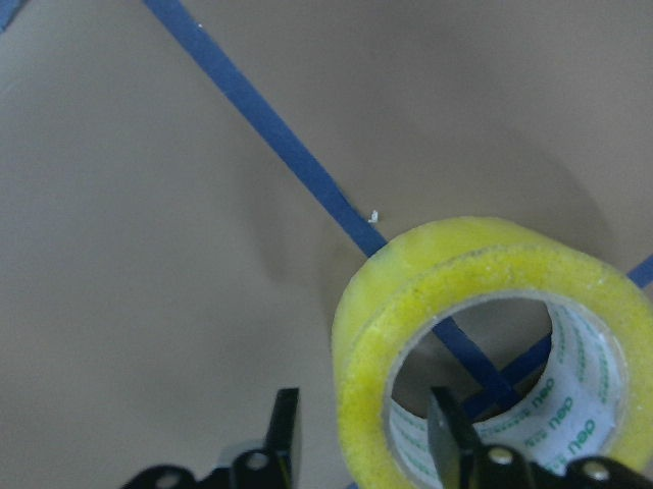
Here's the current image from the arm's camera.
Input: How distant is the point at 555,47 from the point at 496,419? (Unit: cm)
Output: 15.5 cm.
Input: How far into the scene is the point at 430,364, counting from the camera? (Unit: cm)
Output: 20.6 cm.
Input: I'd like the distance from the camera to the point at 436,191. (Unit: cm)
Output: 18.7 cm.
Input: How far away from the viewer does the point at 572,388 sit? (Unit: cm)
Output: 18.6 cm.
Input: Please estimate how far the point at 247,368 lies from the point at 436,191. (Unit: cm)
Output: 10.9 cm.
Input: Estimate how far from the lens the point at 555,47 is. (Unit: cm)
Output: 17.5 cm.
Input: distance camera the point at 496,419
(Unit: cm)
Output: 21.0 cm.
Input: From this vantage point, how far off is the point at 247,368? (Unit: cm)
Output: 20.4 cm.
